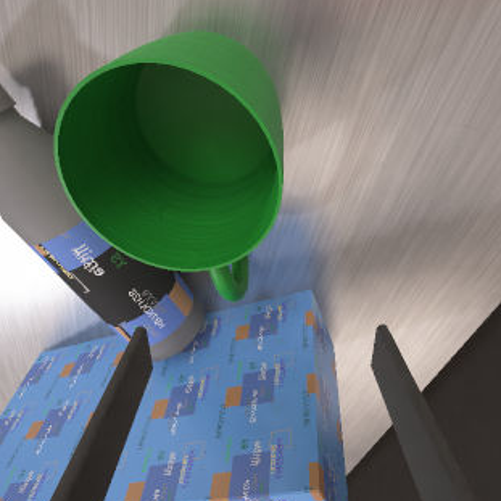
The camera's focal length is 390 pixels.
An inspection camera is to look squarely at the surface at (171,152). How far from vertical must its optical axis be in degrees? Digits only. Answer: 1
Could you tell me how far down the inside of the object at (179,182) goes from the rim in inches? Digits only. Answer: 3.0
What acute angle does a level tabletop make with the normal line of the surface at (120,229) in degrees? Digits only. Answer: 0
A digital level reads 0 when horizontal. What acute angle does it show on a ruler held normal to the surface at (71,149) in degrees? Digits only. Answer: 0
